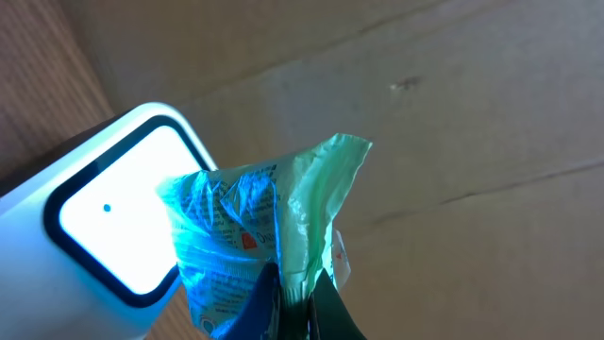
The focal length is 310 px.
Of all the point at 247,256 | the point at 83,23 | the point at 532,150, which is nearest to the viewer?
the point at 247,256

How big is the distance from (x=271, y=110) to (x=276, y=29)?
0.060m

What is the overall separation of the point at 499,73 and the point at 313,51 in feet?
0.431

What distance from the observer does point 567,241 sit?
9.16 inches

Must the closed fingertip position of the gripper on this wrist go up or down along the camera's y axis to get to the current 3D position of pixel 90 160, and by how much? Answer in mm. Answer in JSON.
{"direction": "up", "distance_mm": 39}

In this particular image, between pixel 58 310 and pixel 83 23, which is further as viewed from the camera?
pixel 83 23

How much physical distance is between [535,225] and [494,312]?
0.084m

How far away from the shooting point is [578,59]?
0.657 ft

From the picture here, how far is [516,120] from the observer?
0.711 ft

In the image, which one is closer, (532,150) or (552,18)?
(552,18)

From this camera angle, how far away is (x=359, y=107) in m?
0.233

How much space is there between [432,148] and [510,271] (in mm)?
122

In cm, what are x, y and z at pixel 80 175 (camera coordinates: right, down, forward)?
(-9.0, 0.3, 12.5)

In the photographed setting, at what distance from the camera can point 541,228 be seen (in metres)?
0.233

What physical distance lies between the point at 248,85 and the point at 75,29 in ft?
0.460

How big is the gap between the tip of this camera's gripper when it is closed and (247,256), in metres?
0.027

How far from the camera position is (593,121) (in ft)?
0.684

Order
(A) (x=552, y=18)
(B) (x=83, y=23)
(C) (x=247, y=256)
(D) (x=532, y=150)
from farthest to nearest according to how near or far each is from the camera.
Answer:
(B) (x=83, y=23) → (D) (x=532, y=150) → (A) (x=552, y=18) → (C) (x=247, y=256)

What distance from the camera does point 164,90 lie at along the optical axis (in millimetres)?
254

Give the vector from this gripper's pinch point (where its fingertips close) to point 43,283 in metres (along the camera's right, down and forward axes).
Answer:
(-0.094, 0.008, 0.017)

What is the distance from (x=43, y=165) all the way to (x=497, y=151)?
27.1 centimetres

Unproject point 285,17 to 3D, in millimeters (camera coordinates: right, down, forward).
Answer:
(-10, -112, 226)

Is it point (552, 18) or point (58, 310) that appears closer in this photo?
point (58, 310)

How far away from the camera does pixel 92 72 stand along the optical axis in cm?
23.7

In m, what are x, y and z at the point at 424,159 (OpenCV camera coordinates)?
(0.096, -0.007, 0.235)

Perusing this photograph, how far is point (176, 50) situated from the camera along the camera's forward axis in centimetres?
24.5

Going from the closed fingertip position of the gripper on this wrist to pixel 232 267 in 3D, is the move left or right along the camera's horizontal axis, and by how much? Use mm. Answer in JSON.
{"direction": "left", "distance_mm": 26}
